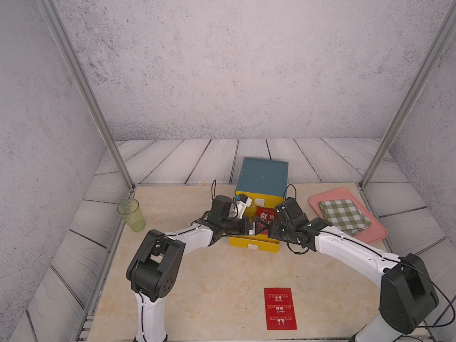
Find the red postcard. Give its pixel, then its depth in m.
(279, 311), 0.842 m
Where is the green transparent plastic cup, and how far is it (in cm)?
(137, 224), 103.6 cm
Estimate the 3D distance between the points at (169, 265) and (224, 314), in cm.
41.4
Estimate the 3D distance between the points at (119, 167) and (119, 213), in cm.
30.7
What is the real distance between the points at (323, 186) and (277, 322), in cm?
71.2
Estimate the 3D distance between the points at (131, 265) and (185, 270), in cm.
42.8
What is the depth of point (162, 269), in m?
0.524
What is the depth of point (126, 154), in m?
1.136
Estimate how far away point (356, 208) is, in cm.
111.5
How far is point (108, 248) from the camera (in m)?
1.063
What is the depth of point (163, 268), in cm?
52.4
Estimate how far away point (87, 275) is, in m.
0.918
